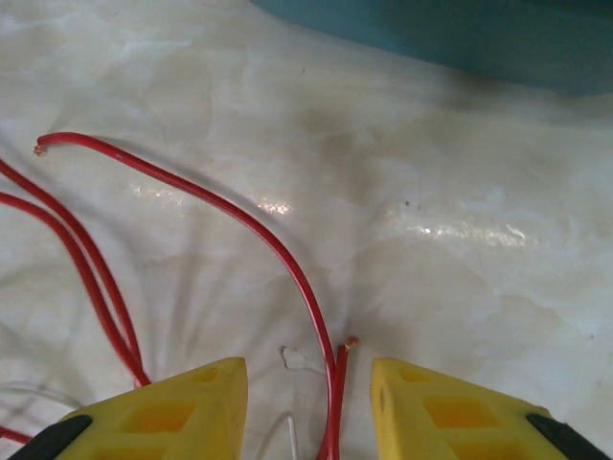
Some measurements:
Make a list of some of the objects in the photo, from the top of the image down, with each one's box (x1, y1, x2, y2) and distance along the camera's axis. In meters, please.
1. red wire: [0, 192, 149, 442], 0.122 m
2. red wire: [318, 336, 359, 458], 0.119 m
3. white wire: [0, 380, 84, 410], 0.127 m
4. white wire: [256, 411, 299, 460], 0.121 m

